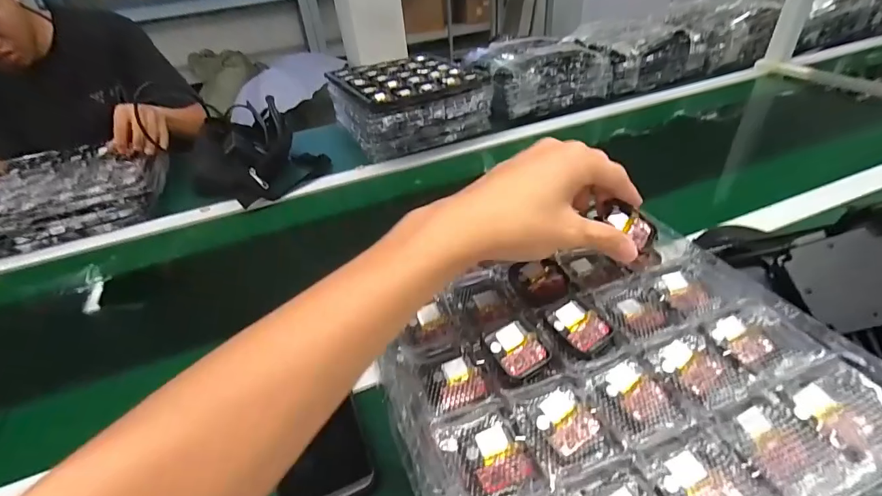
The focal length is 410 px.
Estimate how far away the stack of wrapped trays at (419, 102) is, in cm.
88.9
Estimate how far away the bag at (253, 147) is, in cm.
79.6
